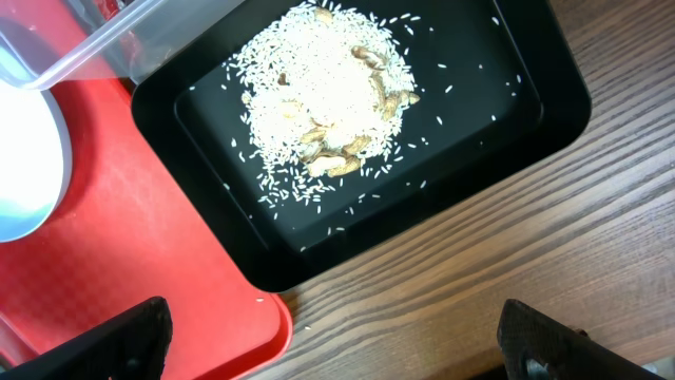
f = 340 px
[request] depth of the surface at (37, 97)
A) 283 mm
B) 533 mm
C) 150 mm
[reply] A
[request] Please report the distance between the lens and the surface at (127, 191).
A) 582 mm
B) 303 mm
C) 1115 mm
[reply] B
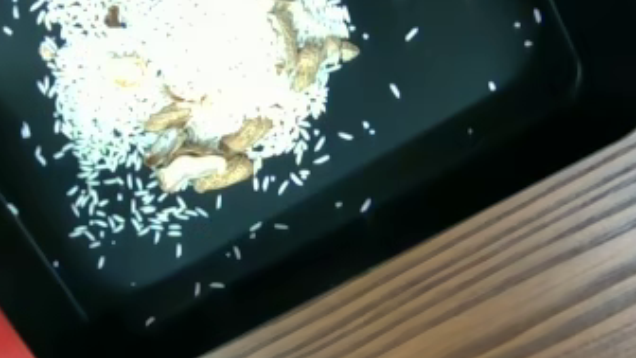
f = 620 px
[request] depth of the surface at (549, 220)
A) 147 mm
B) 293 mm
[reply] B
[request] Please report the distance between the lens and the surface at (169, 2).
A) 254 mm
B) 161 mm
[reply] A
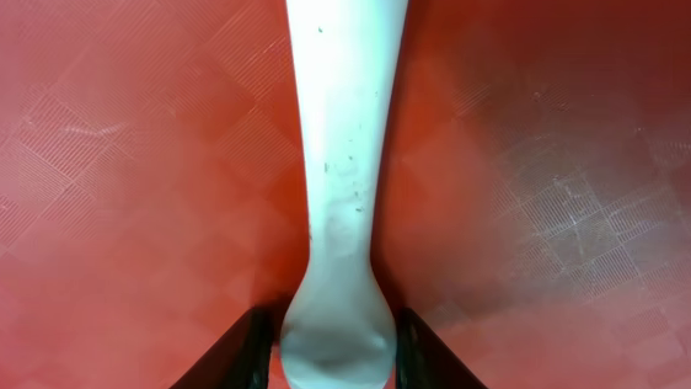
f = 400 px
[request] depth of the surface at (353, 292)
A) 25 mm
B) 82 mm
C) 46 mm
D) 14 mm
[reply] B
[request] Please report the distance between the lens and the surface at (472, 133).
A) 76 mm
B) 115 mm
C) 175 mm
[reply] A
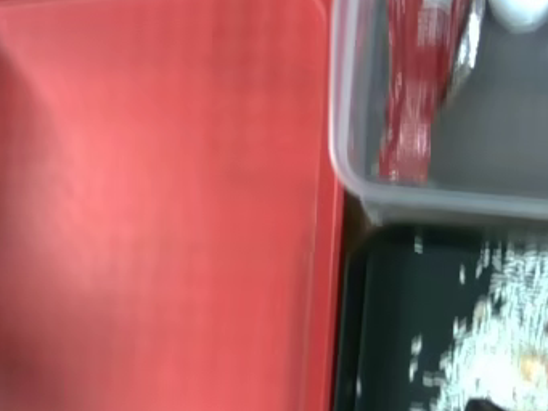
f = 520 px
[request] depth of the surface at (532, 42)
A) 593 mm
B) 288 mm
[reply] B
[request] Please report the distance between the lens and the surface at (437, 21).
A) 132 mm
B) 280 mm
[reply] B
